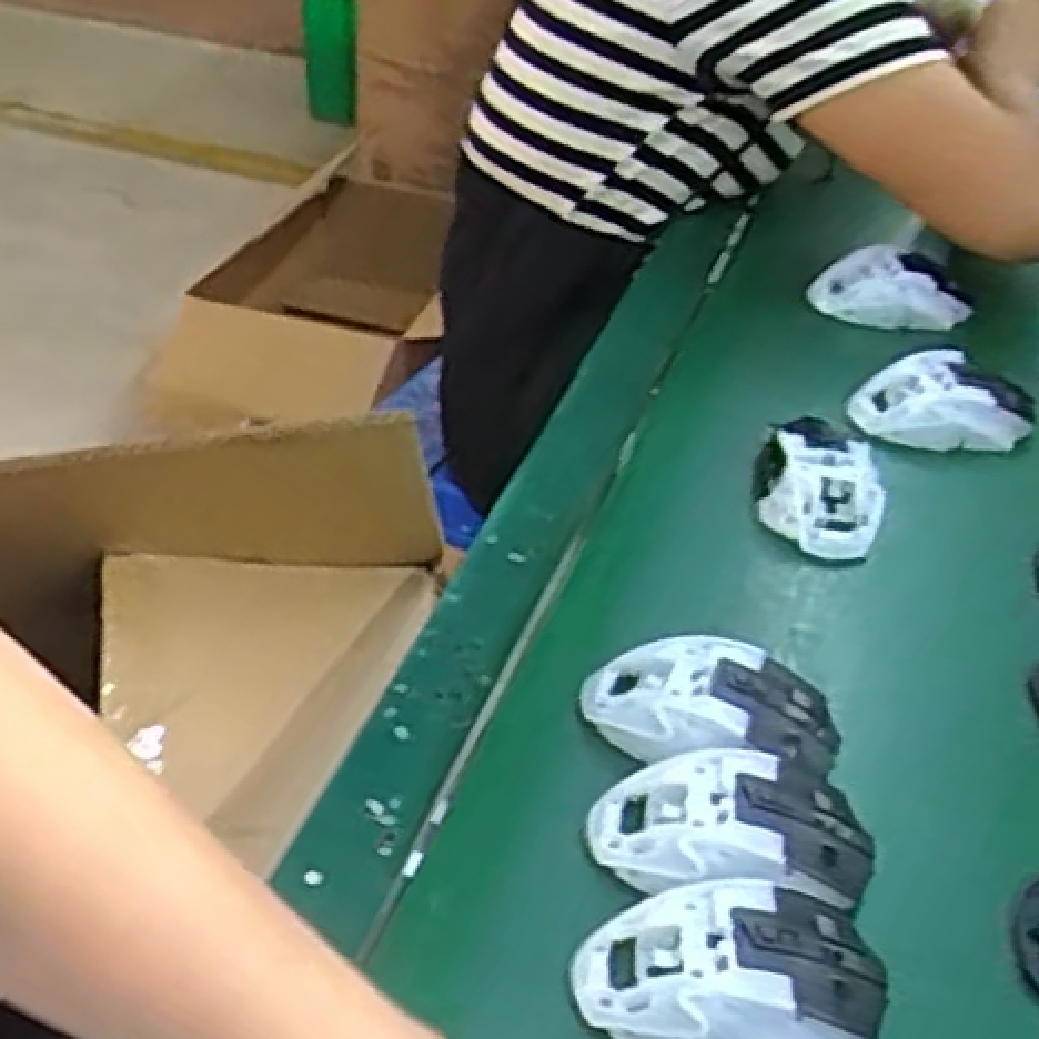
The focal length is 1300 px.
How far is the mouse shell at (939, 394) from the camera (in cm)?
80.5
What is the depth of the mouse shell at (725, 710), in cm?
59.6
